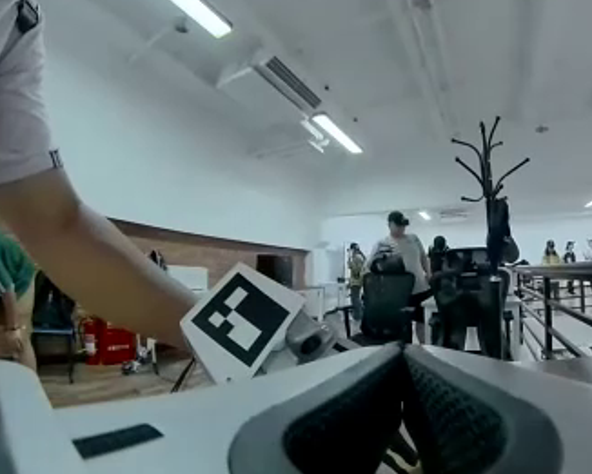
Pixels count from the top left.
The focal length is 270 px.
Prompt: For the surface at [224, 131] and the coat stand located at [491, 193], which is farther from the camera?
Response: The surface at [224, 131].

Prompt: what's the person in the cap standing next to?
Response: black office chairs

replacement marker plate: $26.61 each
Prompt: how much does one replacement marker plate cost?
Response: one replacement marker plate costs $26.61.

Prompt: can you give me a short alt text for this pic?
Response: a wide-angle view of a bright indoor space with an arm reaching in beside a black and white square marker.

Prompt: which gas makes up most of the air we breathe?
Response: nitrogen

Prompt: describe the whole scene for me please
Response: it's a big white-walled room with strip lights on the ceiling, seen from low down over a pale surface with dark gripper fingers at the bottom. an arm reaches in from the left near a black and white patterned marker. further back there are office chairs, a coat stand, a railing and several people standing around.

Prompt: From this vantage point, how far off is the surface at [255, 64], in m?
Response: Around 2.76 meters.

